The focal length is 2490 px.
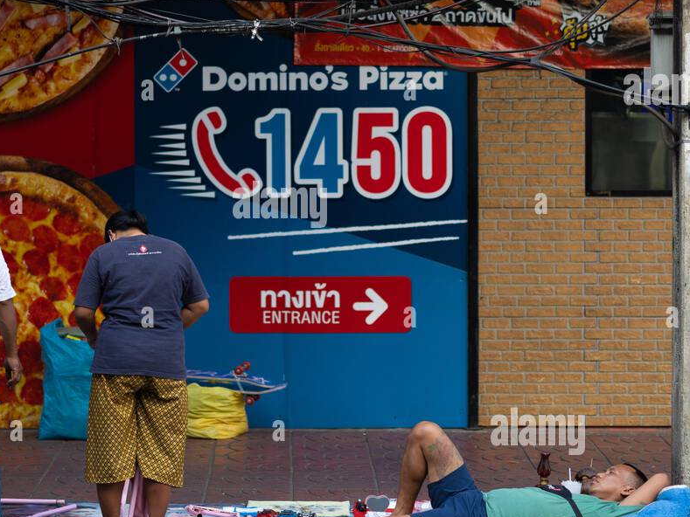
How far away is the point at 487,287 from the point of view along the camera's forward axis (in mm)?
19757

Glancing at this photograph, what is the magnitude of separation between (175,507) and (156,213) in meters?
4.78

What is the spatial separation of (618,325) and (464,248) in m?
1.36

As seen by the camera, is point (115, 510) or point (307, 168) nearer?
point (115, 510)

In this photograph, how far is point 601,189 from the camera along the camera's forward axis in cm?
1985

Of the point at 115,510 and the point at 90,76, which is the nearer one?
the point at 115,510

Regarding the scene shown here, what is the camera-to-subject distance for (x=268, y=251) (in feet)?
64.9

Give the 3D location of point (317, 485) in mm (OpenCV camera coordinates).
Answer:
(-182, 1527, 16681)

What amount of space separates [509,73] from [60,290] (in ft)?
13.0

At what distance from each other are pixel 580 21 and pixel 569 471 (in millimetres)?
3331

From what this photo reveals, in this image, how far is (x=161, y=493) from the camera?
1366 cm

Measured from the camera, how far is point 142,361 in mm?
13448

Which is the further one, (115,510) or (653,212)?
(653,212)

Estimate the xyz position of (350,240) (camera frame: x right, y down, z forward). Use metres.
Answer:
(0.04, -0.14, 19.76)

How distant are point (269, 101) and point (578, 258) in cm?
274

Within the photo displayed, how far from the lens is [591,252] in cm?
1970

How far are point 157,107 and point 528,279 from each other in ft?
10.6

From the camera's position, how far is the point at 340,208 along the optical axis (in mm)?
19785

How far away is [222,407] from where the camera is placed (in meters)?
19.3

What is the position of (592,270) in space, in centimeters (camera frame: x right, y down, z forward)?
(196, 9, 1971)

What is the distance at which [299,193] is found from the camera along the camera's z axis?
19.8 metres
